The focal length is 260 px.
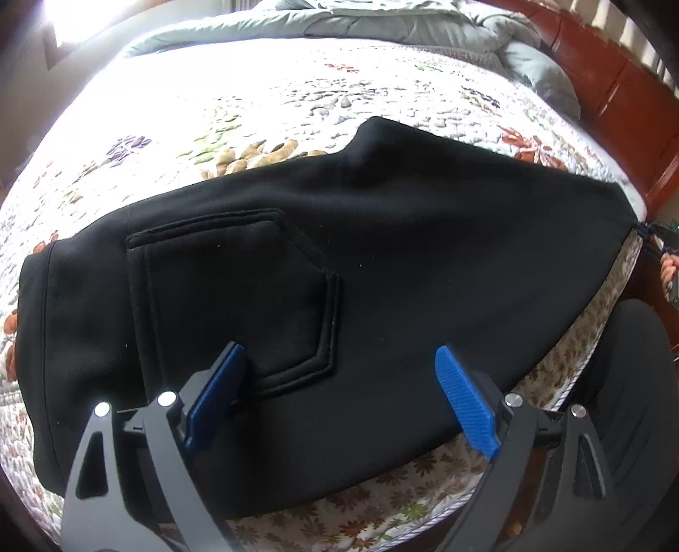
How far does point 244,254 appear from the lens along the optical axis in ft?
0.405

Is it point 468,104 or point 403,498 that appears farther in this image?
point 468,104

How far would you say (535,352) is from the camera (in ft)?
0.413

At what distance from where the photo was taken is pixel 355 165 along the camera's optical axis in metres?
0.176

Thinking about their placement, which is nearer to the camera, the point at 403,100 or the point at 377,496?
the point at 377,496

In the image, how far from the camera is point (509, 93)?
449 millimetres

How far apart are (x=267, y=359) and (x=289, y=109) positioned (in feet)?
0.891

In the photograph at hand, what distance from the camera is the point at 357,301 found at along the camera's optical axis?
13.3 cm

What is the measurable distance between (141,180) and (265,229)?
0.171 metres

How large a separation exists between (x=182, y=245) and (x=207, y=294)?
0.030 m

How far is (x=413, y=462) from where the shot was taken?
10.7 centimetres

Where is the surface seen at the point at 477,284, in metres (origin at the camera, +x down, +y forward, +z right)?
(0.003, 0.146, 0.084)

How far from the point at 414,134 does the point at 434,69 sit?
1.529ft

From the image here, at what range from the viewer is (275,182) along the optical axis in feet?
0.499

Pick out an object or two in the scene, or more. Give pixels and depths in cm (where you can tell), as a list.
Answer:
- grey duvet [382, 21]
- floral quilted bed [263, 97]: 26.8 cm

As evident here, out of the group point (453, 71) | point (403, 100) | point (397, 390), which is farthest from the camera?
point (453, 71)

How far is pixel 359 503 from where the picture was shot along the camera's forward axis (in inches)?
3.72

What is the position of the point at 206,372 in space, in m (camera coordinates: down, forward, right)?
(0.034, 0.083, -0.050)
